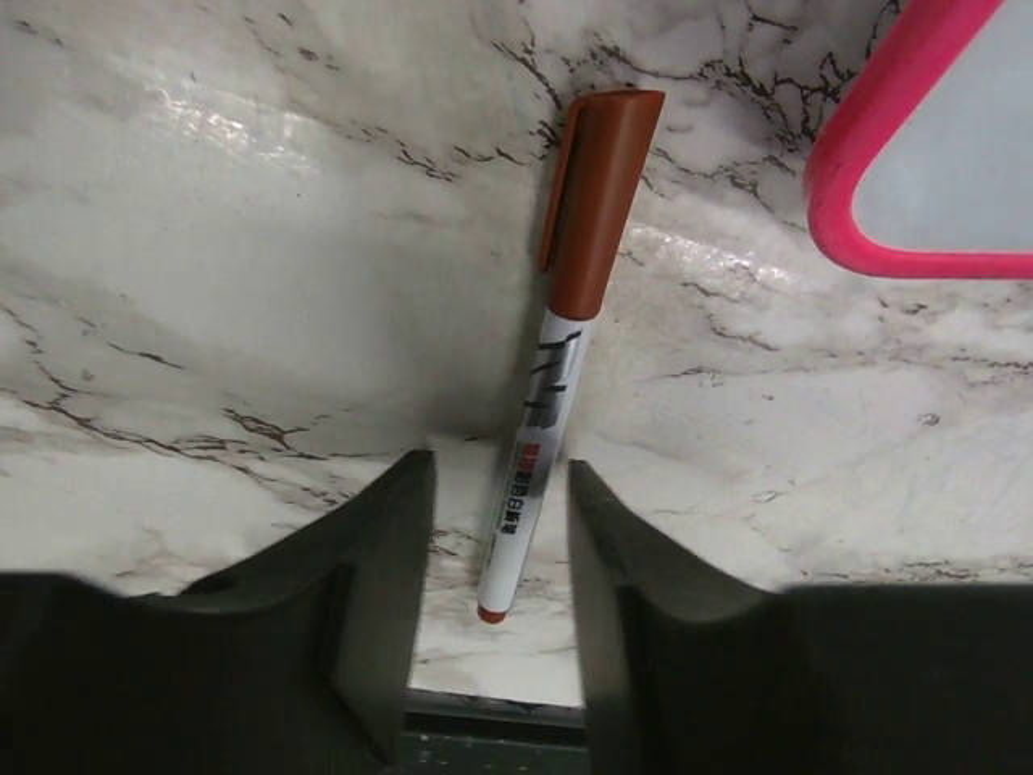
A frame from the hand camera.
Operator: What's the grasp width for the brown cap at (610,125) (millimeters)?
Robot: Just about 14 millimeters.
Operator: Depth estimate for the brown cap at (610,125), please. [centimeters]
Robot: The camera is 10.2 centimeters from the brown cap at (610,125).
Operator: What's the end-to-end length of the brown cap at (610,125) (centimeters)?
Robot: Roughly 4.0 centimeters at its longest.
